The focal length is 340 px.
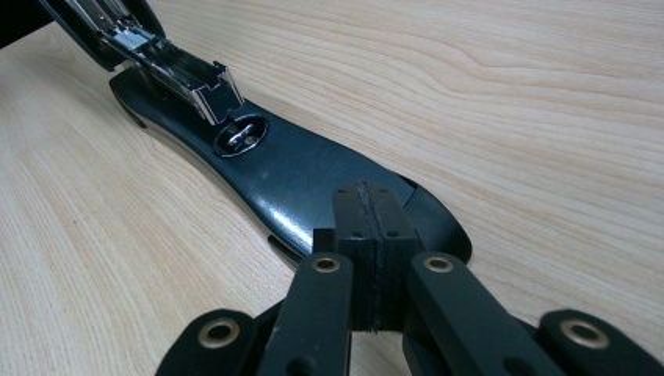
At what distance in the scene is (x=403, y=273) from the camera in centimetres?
7.0

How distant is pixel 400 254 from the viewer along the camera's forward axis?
0.07 metres

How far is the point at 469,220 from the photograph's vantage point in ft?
0.41

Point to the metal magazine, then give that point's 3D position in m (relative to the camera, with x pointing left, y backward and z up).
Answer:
[168, 66], at (0.076, -0.159, 0.057)

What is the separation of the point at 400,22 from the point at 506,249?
16.7cm

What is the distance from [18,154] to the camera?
0.22 meters

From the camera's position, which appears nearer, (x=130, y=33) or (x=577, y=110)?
(x=577, y=110)

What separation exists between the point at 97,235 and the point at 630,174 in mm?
225

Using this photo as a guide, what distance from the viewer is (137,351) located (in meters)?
0.12

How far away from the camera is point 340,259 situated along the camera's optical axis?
65mm

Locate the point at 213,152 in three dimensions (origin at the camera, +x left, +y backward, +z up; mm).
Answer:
(54, -156, 16)

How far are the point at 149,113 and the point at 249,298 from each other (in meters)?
0.13

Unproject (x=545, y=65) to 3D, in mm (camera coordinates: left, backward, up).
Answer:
(-106, -167, 61)

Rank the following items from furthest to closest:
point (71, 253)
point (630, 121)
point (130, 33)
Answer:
point (130, 33)
point (71, 253)
point (630, 121)

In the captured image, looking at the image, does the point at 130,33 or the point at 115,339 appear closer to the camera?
the point at 115,339

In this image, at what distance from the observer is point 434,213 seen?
102mm

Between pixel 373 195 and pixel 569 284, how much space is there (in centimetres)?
7.1

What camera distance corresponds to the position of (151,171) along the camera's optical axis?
0.598 feet
